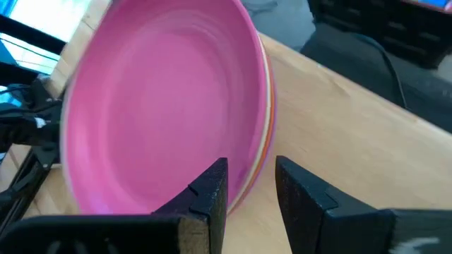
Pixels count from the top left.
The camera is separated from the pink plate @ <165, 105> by 219 mm.
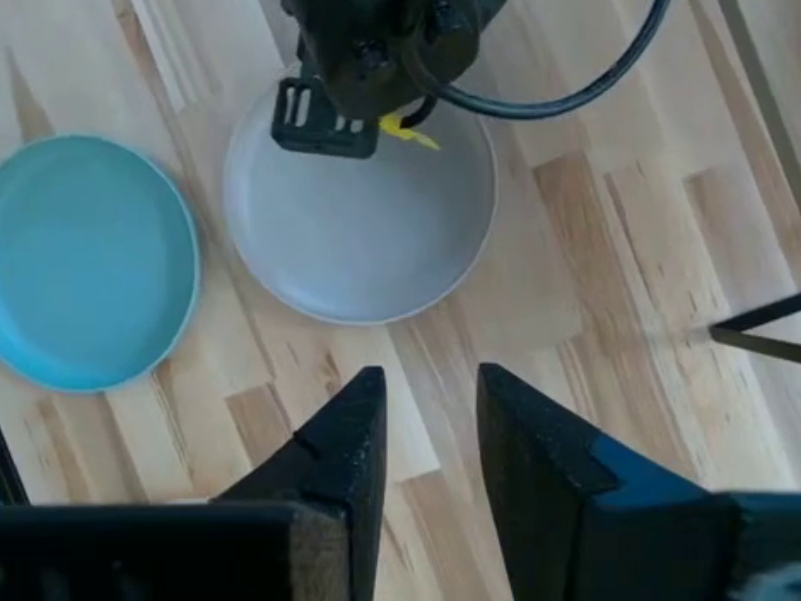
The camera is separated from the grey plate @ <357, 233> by 396 mm.
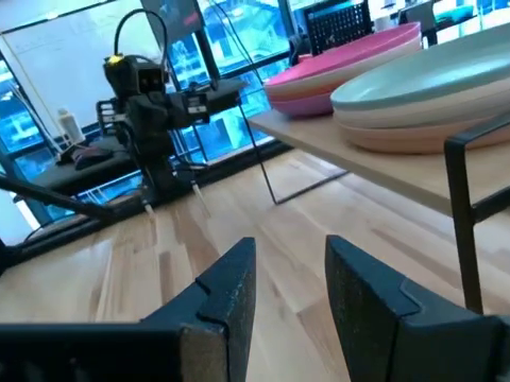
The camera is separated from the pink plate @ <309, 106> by 382 mm.
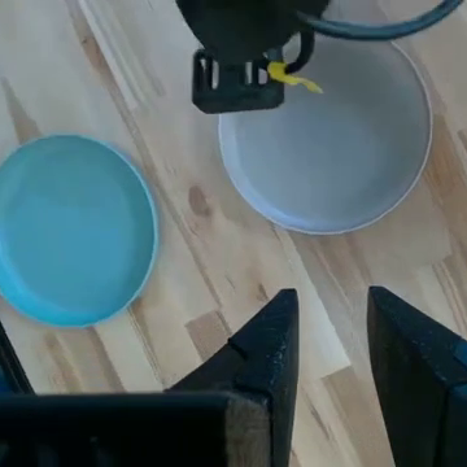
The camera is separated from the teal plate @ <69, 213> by 419 mm.
